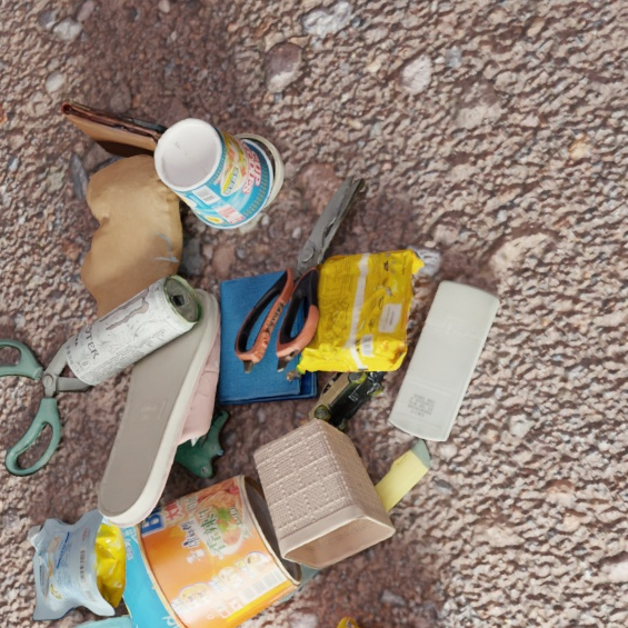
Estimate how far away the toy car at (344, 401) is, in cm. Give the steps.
Edges: (381, 372), (332, 425)
True size parallel to the image plane: about 7.1 cm
Size in the image = sqrt((381 - 332)^2 + (425 - 372)^2) = 72 px
Focal length: about 1020 px
Depth = focal length * true size / size in the image = 1020 * 7.1 / 72 = 100.6 cm
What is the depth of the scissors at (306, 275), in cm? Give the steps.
Edges: (364, 179), (236, 356)
True size parallel to the image plane: about 21.2 cm
Size in the image = sqrt((364 - 236)^2 + (356 - 179)^2) = 218 px
Depth = focal length * true size / size in the image = 1020 * 21.2 / 218 = 99.2 cm
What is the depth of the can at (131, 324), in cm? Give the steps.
Edges: (70, 371), (194, 292)
True size parallel to the image plane: about 15.1 cm
Size in the image = sqrt((194 - 70)^2 + (371 - 292)^2) = 147 px
Depth = focal length * true size / size in the image = 1020 * 15.1 / 147 = 104.8 cm
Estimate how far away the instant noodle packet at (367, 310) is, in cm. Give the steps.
Edges: (413, 251), (298, 369)
True size parallel to the image plane: about 15.8 cm
Size in the image = sqrt((413 - 298)^2 + (369 - 251)^2) = 165 px
Depth = focal length * true size / size in the image = 1020 * 15.8 / 165 = 97.7 cm
